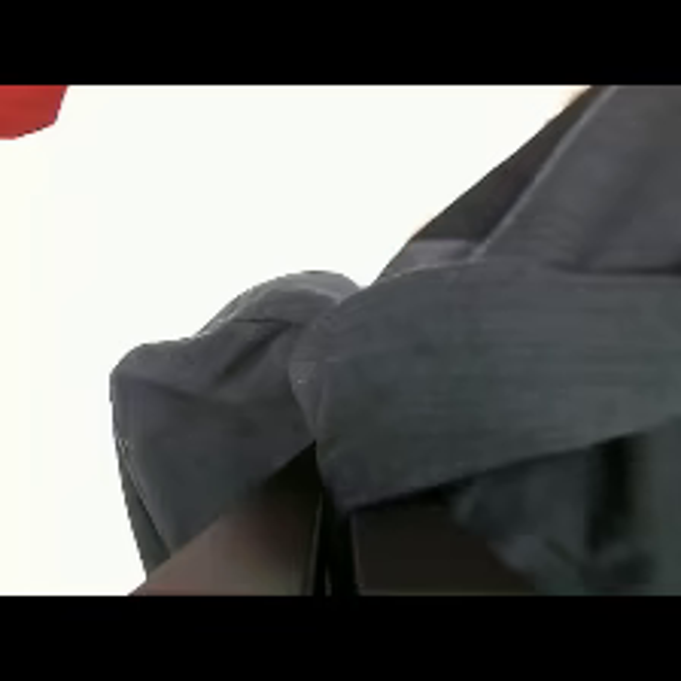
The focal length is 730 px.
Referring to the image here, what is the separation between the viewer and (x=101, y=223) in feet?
1.069

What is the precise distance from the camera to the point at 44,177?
324 mm

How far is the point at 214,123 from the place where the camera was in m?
0.311

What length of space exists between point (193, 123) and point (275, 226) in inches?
2.19

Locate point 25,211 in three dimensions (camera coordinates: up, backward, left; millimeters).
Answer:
(63, -328, 131)

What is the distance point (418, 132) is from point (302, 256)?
0.071 metres

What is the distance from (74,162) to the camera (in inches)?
12.63

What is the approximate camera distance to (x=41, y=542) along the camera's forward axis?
358mm

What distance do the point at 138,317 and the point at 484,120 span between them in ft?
0.566

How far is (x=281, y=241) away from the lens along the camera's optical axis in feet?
1.045

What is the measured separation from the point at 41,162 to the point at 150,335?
0.090 metres

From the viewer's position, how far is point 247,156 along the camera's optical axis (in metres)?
0.312

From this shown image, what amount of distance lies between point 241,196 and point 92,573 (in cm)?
19.7

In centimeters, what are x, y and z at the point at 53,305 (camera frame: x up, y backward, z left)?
(2.1, -33.5, 12.1)

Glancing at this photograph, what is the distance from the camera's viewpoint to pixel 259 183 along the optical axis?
0.314 m

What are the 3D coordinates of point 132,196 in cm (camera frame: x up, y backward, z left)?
(6.9, -32.1, 8.1)

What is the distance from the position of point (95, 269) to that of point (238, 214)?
0.069 meters

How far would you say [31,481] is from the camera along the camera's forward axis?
0.353 metres
